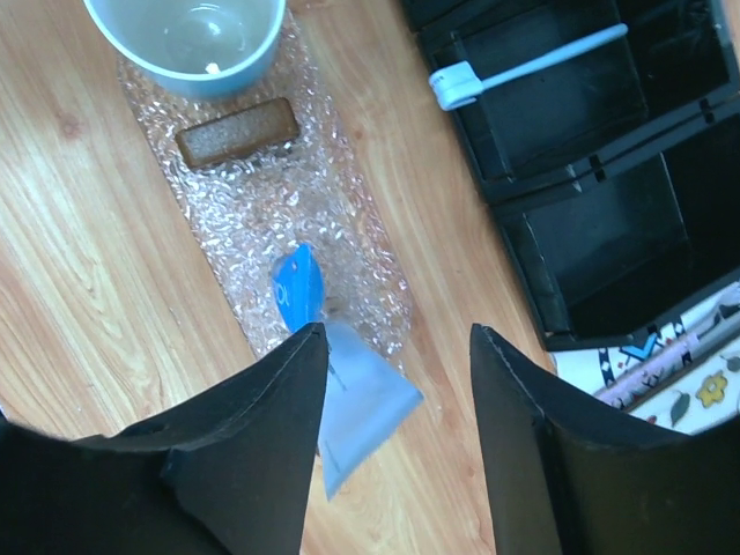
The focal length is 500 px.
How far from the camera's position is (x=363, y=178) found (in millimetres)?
349

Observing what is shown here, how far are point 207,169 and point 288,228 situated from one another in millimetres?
51

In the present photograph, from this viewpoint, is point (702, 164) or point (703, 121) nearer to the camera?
point (703, 121)

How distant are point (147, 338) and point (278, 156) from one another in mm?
158

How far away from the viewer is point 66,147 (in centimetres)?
31.1

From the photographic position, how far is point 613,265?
0.396m

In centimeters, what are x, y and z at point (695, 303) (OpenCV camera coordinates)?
(22.4, 1.8, 32.7)

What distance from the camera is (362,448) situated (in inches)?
7.10

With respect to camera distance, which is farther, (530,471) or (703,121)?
(703,121)

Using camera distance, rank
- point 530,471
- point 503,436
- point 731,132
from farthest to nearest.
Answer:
point 731,132 → point 503,436 → point 530,471

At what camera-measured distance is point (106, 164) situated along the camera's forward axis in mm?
317

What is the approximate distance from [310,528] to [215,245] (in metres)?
0.237

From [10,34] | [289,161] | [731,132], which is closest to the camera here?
[289,161]

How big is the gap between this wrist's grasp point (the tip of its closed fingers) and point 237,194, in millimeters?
149

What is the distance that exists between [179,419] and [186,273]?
27.3 cm

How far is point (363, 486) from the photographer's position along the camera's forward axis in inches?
15.02

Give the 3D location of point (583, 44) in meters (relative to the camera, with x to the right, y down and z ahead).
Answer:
(0.150, -0.163, 0.336)

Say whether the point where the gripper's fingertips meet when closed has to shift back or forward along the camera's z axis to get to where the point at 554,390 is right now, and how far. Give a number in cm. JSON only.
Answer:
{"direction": "back", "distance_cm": 5.9}

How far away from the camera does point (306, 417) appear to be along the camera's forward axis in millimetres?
117

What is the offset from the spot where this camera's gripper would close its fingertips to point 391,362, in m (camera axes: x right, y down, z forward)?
(0.013, 0.046, 0.223)

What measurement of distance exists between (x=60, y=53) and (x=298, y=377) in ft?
0.988

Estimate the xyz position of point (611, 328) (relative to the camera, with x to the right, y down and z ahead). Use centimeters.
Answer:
(16.8, 3.6, 33.4)

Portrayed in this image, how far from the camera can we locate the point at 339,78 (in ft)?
1.102

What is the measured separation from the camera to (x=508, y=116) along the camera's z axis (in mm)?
360

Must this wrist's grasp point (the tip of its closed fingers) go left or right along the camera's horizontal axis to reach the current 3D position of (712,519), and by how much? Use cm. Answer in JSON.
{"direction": "right", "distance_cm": 2.4}

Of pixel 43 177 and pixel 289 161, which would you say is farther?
pixel 43 177

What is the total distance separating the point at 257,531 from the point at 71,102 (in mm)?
316
